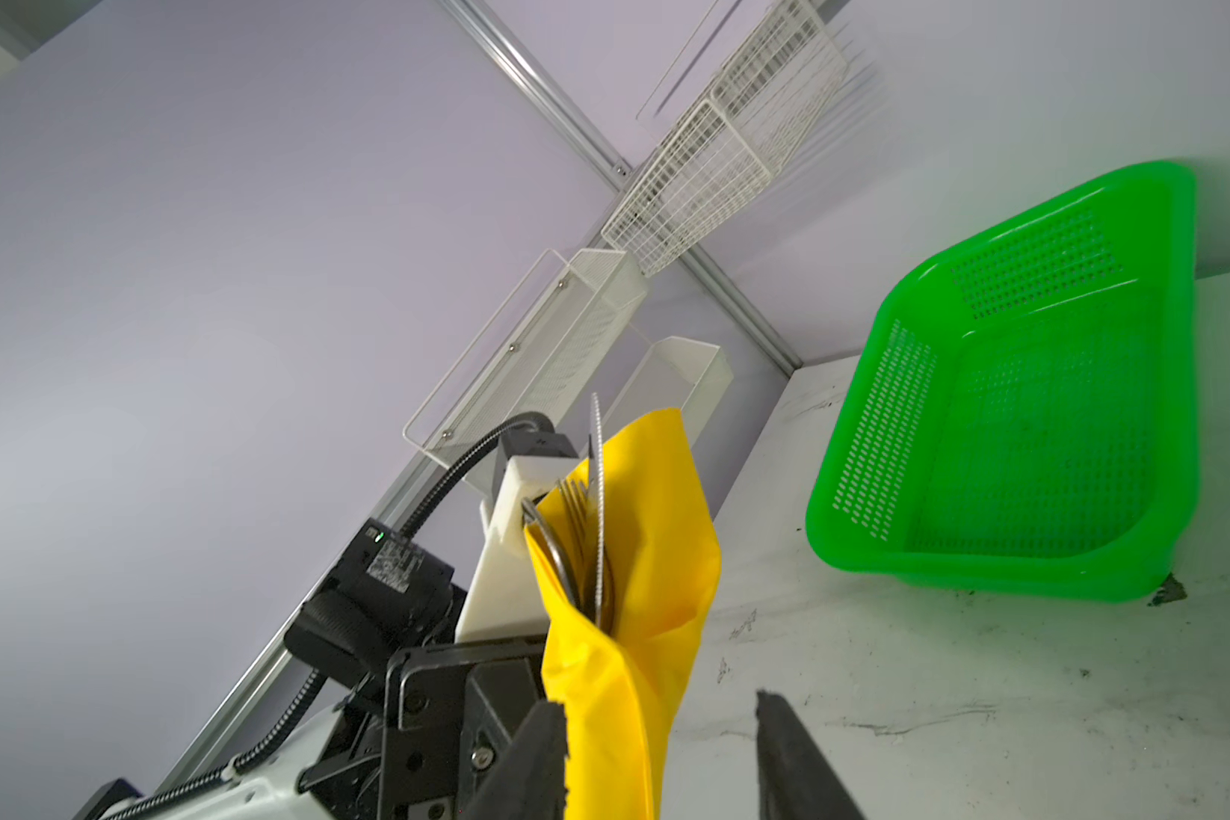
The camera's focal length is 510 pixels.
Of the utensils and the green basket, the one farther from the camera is the green basket.
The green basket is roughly 28.4 cm across.
